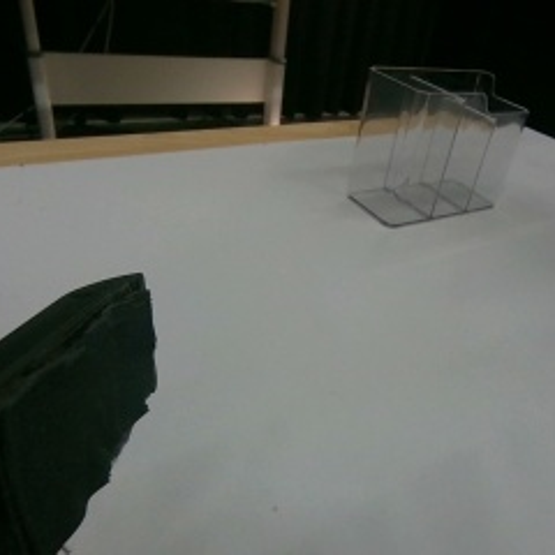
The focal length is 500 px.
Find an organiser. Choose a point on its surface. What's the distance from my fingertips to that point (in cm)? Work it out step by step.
Where the fingertips would meet: at (394, 311), depth ≈ 11.4 cm
Organiser: at (435, 144), depth ≈ 35.6 cm
Forward = object depth − fingertip depth = 35.6 − 11.4 = 24.2 cm
Right of the fingertips ≈ 5.0 cm
Down from the fingertips ≈ -10.2 cm
Straight-line distance = √(forward² + right² + down²) = √(24.2² + 5.0² + (-10.2)²) = 26.7 cm
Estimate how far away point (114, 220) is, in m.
0.32
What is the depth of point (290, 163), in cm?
45.1
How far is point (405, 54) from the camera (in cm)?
253.0
